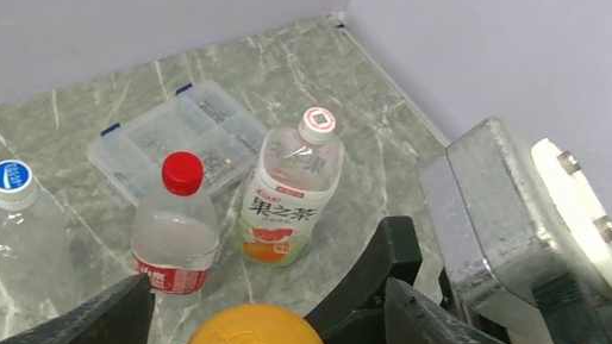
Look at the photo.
Question: When shrinking the frame from the right edge only, which survives the crop longest, the blue-capped bottle at pixel (x=25, y=251) or the red cap at pixel (x=183, y=166)?
Answer: the blue-capped bottle

Question: Would a hand coming straight in from the left edge of the frame pass the white-labelled bottle at pixel (x=176, y=237)'s horizontal position before reaching the blue-capped bottle at pixel (x=25, y=251)'s?
Answer: no

Question: Moving the red cap at pixel (x=183, y=166) the least distance sideways to touch a side border, which border, left or right, would it touch?
Answer: left

